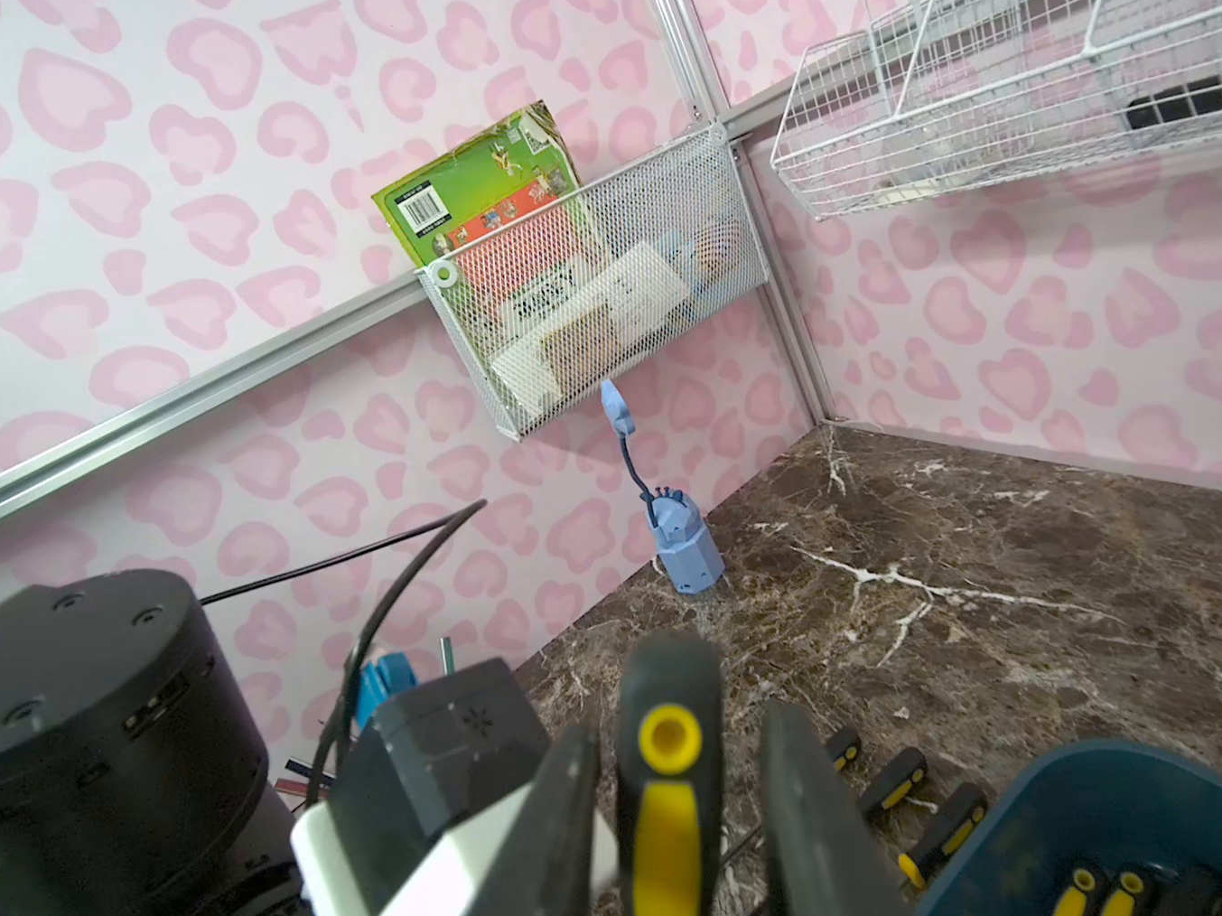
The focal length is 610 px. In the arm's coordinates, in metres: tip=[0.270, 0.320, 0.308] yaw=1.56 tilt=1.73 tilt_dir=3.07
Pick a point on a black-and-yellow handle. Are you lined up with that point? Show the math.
Black-and-yellow handle: pixel (670, 688)
Spot straight below the gripper: (693, 761)
Error right in the image ≈ 0.003 m
Error up in the image ≈ -0.004 m
Image right, in the arm's axes = (cos(yaw), sin(yaw)) = (cos(1.56), sin(1.56)) = (0.011, 1.000)
Image up, in the arm's axes = (-sin(yaw), cos(yaw)) = (-1.000, 0.011)
Move = error right × image right + error up × image up = 0.003 × (0.011, 1.000) + (-0.004) × (-1.000, 0.011) = (0.004, 0.003) m
Target = tip + move = (0.270, 0.320) + (0.004, 0.003) = (0.274, 0.323) m
Length of the move = √(0.004² + 0.003²) = 0.005 m
Lined up (within 0.02 m)? 0.005 < 0.02, so yes
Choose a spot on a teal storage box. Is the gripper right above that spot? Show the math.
Teal storage box: pixel (1115, 801)
Spot straight below the gripper: (693, 761)
Error right in the image ≈ 0.123 m
Error up in the image ≈ 0.157 m (measured parallel to the ground, though from here the point appears below the landing spot)
Image right, in the arm's axes = (cos(yaw), sin(yaw)) = (cos(1.56), sin(1.56)) = (0.011, 1.000)
Image up, in the arm's axes = (-sin(yaw), cos(yaw)) = (-1.000, 0.011)
Move = error right × image right + error up × image up = 0.123 × (0.011, 1.000) + 0.157 × (-1.000, 0.011) = (-0.156, 0.125) m
Target = tip + move = (0.270, 0.320) + (-0.156, 0.125) = (0.114, 0.445) m
Length of the move = √((-0.156)² + 0.125²) = 0.200 m
Lined up (within 0.02 m)? 0.200 ≥ 0.02, so no
